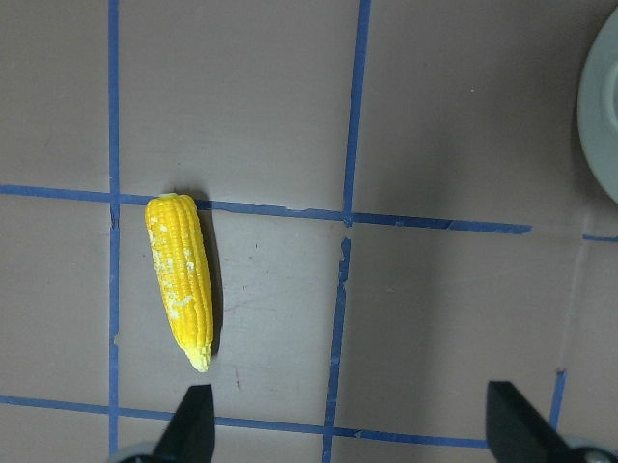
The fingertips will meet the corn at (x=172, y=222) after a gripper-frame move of 14.1 cm to the left, 3.9 cm up and 25.3 cm forward.
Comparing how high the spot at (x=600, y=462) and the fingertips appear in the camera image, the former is lower.
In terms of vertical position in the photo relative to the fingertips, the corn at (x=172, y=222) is further up.
